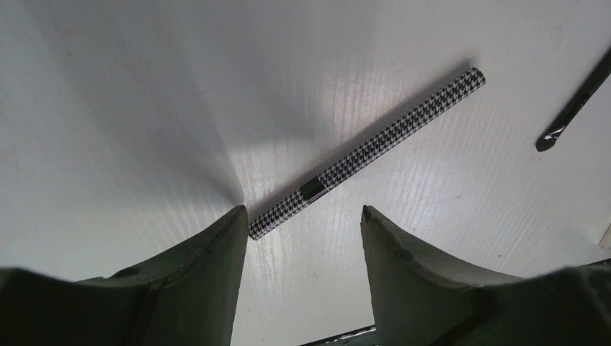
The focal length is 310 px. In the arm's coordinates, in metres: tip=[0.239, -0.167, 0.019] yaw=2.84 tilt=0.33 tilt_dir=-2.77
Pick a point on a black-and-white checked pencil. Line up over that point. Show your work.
Black-and-white checked pencil: pixel (467, 83)
Spot straight below the gripper: (299, 200)
Offset right in the image ≈ 0.079 m
Offset up in the image ≈ 0.052 m
Image right, in the arm's axes = (cos(yaw), sin(yaw)) = (cos(2.84), sin(2.84)) = (-0.955, 0.297)
Image up, in the arm's axes = (-sin(yaw), cos(yaw)) = (-0.297, -0.955)
Move = offset right × image right + offset up × image up = 0.079 × (-0.955, 0.297) + 0.052 × (-0.297, -0.955) = (-0.091, -0.026) m
Goal = tip + move = (0.239, -0.167) + (-0.091, -0.026) = (0.148, -0.193) m
Distance to move = √((-0.091)² + (-0.026)²) = 0.095 m
Lined up before the move (within 0.02 m)? 0.095 ≥ 0.02, so no
